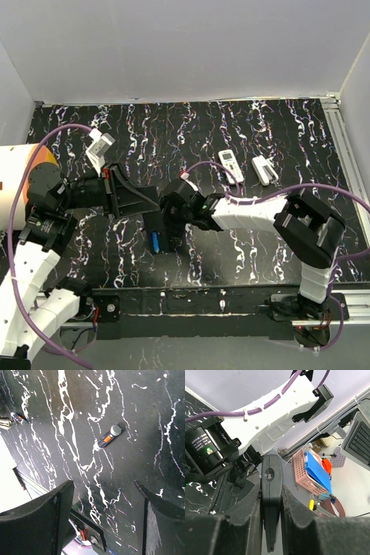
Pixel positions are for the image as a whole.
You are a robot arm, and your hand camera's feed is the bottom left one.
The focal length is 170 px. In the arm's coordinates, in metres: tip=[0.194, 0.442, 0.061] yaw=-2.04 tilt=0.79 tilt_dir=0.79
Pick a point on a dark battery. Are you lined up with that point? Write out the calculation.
Dark battery: at (108, 437)
Where the gripper would land if lowered vertically: (130, 462)
Gap right in the image ≈ -0.022 m
Gap up in the image ≈ 0.026 m
Image right, in the arm's axes = (cos(yaw), sin(yaw)) = (cos(-2.04), sin(-2.04)) = (-0.452, -0.892)
Image up, in the arm's axes = (-sin(yaw), cos(yaw)) = (0.892, -0.452)
Move = gap right * image right + gap up * image up = -0.022 * (-0.452, -0.892) + 0.026 * (0.892, -0.452) = (0.033, 0.008) m
Target = tip + move = (0.194, 0.442) + (0.033, 0.008) = (0.227, 0.450) m
Distance to move = sqrt(0.033^2 + 0.008^2) = 0.034 m
Lined up (within 0.02 m)? 0.034 >= 0.02, so no
